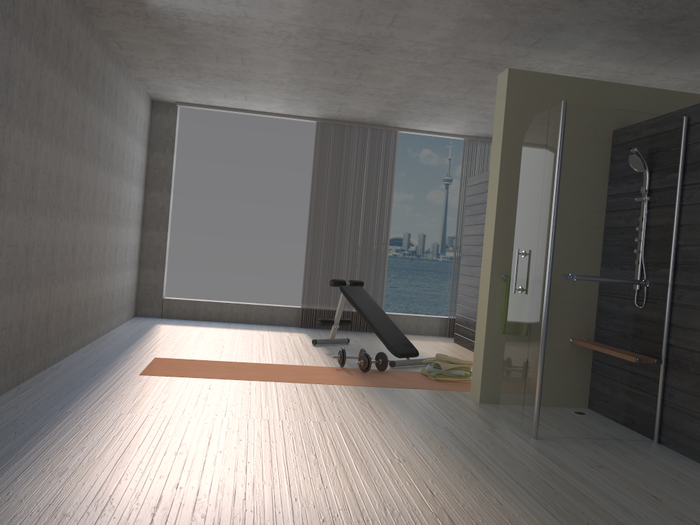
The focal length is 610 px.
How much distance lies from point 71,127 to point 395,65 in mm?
2775

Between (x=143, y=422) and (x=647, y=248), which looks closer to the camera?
(x=143, y=422)

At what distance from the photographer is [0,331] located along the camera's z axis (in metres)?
3.60

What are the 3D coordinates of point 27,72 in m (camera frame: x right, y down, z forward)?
(-1.97, -1.16, 3.70)

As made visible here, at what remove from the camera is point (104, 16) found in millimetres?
4857

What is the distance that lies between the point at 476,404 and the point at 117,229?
4117mm

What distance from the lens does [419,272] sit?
38028 millimetres

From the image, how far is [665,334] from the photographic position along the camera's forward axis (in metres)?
3.83

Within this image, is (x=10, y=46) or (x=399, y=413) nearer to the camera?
(x=10, y=46)

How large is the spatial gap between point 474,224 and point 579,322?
381 cm

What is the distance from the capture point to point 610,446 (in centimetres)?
369

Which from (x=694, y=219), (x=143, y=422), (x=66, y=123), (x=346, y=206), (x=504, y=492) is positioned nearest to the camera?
(x=504, y=492)

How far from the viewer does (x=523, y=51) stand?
4850mm

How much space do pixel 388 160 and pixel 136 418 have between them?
5492 millimetres

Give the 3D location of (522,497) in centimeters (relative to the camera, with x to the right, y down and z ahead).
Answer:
(79, 107, 276)

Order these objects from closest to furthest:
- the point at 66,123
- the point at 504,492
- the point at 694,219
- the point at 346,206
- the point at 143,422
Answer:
the point at 504,492 → the point at 143,422 → the point at 694,219 → the point at 66,123 → the point at 346,206

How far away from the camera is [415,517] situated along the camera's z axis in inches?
96.4

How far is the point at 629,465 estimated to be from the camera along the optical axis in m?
3.36

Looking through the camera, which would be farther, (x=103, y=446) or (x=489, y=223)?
(x=489, y=223)

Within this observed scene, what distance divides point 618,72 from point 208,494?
468 centimetres

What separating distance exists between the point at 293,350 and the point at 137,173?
2.92m

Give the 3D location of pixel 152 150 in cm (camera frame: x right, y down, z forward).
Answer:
(-253, -144, 775)

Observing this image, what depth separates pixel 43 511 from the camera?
87.9 inches
